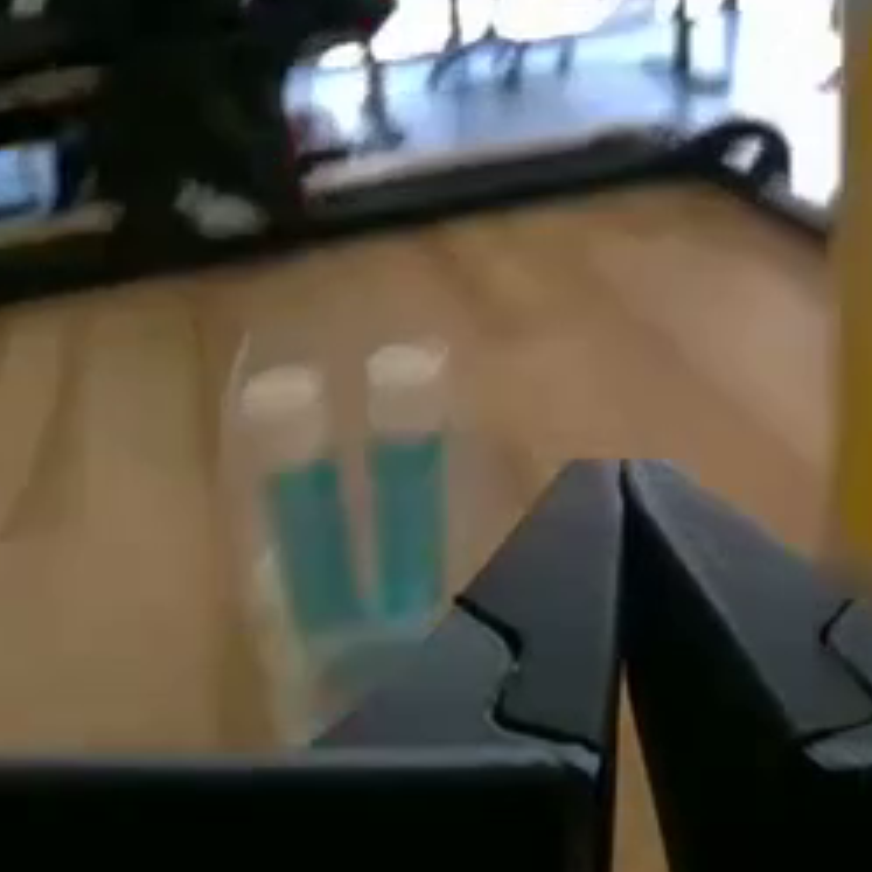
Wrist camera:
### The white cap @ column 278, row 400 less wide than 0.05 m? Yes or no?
Yes

